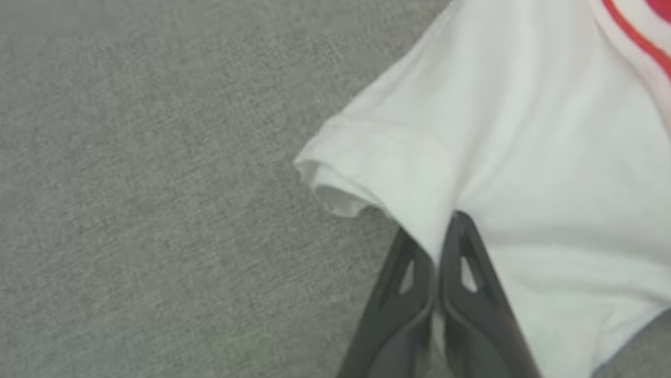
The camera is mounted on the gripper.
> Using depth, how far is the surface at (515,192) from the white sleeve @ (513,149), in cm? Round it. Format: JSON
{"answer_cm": 1}
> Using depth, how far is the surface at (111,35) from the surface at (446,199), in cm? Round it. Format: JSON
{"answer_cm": 15}
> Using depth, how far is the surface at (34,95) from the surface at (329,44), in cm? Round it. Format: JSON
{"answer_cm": 11}
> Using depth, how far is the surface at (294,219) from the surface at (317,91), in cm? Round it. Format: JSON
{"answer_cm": 4}
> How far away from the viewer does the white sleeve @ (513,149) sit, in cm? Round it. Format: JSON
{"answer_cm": 12}
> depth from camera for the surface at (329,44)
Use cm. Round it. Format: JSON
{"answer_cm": 17}
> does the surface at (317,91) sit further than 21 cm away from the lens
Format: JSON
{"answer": false}
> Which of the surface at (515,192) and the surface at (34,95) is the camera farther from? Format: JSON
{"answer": "surface at (34,95)"}
